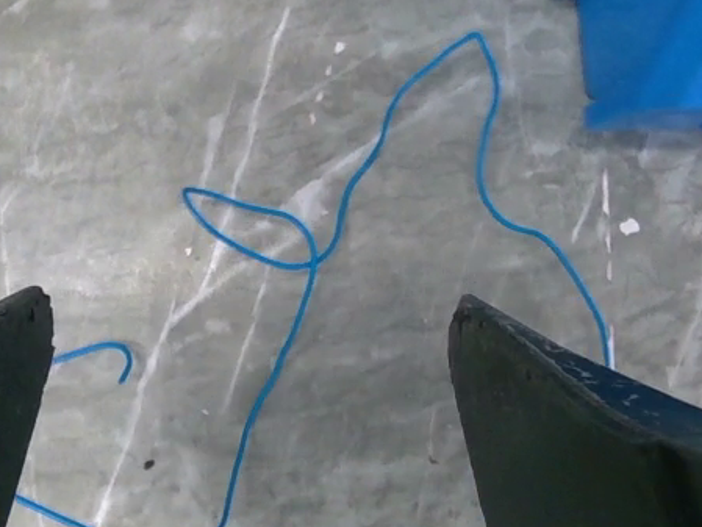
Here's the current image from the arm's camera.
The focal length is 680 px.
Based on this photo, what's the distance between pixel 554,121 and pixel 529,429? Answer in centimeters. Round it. It comes to 18 cm.
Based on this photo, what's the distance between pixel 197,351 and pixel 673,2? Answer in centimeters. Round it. It comes to 18 cm.
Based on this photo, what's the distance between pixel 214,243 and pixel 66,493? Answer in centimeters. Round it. It comes to 10 cm.
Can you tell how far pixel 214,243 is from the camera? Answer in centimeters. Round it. 24 cm from the camera.
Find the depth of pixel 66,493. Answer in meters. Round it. That's 0.23 m.
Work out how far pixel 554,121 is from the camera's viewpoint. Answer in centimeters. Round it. Roughly 26 cm.
